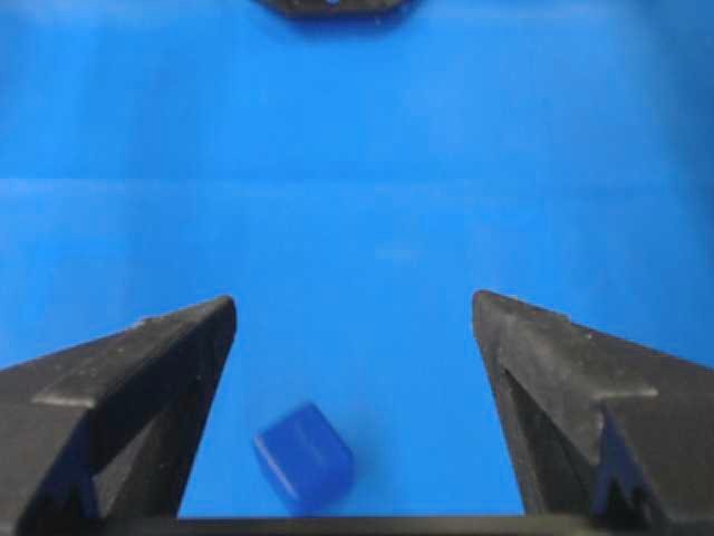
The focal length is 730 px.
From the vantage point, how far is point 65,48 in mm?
629

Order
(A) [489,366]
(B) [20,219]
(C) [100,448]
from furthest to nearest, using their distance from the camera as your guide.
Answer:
(B) [20,219] → (A) [489,366] → (C) [100,448]

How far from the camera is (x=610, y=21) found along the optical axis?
63.3 centimetres

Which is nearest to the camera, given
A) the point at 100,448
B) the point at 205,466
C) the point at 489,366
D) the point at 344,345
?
the point at 100,448

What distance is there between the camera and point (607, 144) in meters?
0.553

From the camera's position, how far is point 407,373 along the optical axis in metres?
0.443

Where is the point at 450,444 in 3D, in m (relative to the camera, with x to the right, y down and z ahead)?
(0.056, 0.096, 0.416)

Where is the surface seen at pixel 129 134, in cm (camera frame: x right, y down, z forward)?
(-17.4, -11.1, 56.7)

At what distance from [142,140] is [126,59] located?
10.1 centimetres

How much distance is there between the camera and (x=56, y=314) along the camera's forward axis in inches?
18.48

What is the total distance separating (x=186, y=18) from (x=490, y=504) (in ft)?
1.613

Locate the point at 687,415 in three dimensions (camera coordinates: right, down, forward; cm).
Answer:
(3.8, 1.6, 8.2)

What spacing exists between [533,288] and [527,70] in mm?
218

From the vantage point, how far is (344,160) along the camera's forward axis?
549mm

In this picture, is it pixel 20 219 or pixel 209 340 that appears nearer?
pixel 209 340

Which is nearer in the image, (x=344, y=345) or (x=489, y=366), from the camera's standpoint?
(x=489, y=366)

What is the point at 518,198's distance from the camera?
525mm

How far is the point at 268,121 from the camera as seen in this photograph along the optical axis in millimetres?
574

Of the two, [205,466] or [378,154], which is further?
[378,154]

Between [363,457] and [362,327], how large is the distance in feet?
0.284

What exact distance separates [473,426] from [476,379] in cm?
3.1

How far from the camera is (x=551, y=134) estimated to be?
22.05 inches

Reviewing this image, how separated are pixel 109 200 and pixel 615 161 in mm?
375
